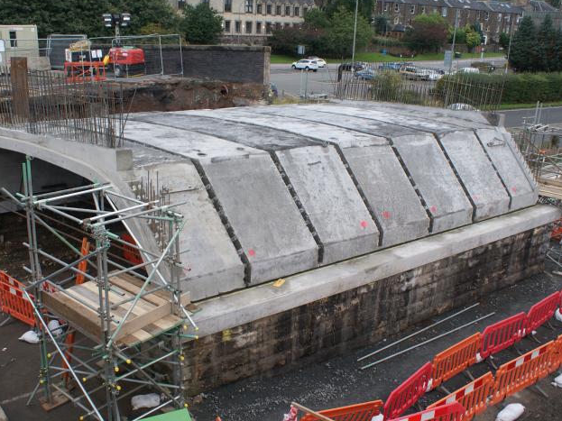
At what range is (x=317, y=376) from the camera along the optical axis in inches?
410

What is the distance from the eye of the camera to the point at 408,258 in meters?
11.8

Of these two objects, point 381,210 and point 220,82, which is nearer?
point 381,210

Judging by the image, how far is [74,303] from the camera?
8.10 metres

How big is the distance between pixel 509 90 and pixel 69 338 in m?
45.0

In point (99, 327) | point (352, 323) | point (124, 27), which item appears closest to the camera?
point (99, 327)

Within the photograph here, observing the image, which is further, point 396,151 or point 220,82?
point 220,82

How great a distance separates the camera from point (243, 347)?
9.58 metres

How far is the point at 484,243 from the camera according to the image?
13706 millimetres

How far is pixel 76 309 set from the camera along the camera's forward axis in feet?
26.1

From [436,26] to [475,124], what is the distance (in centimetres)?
6771

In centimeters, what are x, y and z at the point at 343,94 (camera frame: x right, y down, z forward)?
(242, -454, 2193)

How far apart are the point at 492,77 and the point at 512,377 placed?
36.7 metres

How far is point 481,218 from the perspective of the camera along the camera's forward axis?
47.6ft

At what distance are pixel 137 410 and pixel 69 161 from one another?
4.59 metres

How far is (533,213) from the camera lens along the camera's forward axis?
15.5 metres

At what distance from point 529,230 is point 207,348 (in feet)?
32.9

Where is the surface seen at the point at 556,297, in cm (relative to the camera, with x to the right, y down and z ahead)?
(620, 195, 1273)

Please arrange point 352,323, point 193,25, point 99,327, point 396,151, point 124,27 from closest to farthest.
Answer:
point 99,327, point 352,323, point 396,151, point 124,27, point 193,25

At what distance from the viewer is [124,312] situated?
8033 millimetres

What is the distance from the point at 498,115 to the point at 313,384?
36.0 feet

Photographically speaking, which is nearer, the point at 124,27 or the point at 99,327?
the point at 99,327

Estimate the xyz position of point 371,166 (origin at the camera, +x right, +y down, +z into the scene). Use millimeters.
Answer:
(2125, -1041, 13254)
